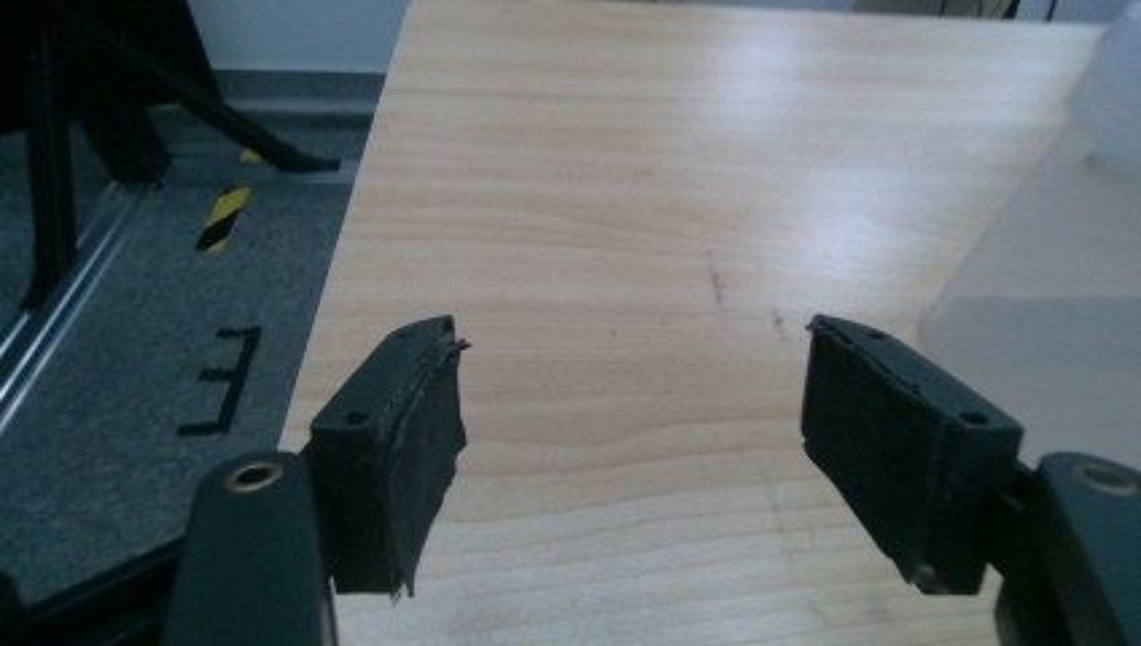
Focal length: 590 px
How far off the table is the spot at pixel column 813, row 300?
0 millimeters

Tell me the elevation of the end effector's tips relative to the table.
72 millimeters

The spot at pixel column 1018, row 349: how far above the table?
34 millimeters

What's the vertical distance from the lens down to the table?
162 millimeters

